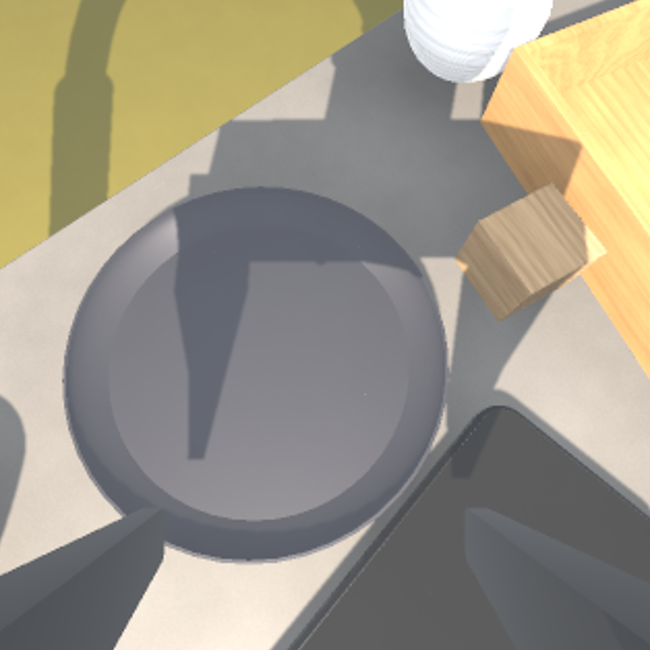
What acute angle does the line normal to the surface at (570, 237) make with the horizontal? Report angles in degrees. 90°
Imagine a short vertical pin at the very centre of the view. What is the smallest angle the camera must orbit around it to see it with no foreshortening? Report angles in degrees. 72°
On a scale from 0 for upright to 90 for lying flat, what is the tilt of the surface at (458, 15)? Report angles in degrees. 26°
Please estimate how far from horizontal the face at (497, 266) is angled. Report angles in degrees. 89°
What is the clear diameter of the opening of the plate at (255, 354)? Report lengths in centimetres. 13.4 cm
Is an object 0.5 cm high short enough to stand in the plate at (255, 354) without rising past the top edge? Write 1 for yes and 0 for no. 1
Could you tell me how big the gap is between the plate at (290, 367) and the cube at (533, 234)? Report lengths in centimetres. 2.0 cm
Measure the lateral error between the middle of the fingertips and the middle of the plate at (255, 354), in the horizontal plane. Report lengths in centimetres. 6.0 cm
